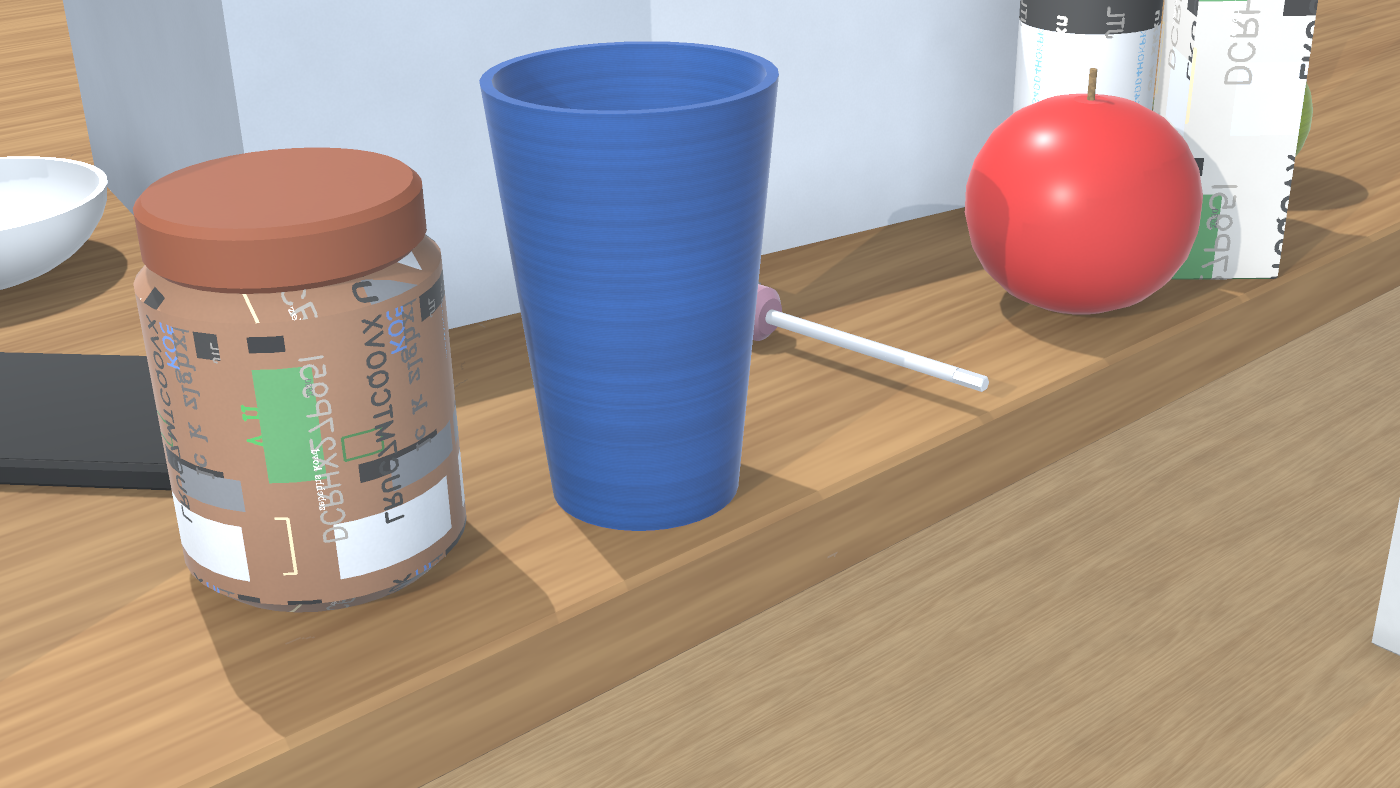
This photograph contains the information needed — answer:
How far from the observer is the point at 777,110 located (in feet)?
1.896

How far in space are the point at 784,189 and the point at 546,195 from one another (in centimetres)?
23.7

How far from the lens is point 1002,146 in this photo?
0.515 metres

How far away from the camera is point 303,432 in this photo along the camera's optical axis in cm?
35.2

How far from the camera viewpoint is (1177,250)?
509 mm

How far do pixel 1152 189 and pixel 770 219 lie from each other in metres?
0.152

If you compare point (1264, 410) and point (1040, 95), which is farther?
point (1264, 410)

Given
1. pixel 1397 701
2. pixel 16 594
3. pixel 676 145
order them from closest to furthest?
pixel 676 145 < pixel 16 594 < pixel 1397 701

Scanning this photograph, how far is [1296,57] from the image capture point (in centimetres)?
53.0

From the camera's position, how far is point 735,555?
411mm

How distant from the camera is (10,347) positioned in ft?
1.741

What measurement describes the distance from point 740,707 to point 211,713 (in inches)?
55.01

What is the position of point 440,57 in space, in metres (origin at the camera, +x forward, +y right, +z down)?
(0.501, -0.083, -0.108)

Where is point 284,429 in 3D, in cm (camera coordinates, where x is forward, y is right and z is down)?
(35.1, -9.3, 0.8)

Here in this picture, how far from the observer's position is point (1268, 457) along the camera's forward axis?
2.205 metres

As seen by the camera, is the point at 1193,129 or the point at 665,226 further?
the point at 1193,129

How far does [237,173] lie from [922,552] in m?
1.685
